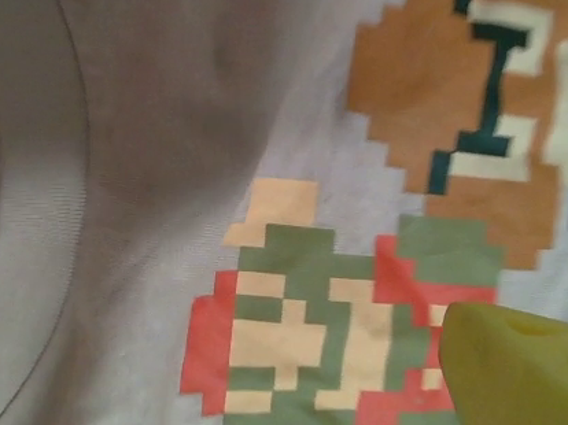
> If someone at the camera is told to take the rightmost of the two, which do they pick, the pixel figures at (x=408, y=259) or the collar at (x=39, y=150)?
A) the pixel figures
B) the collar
A)
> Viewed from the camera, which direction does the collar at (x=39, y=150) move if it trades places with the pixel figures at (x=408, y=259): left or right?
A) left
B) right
B)
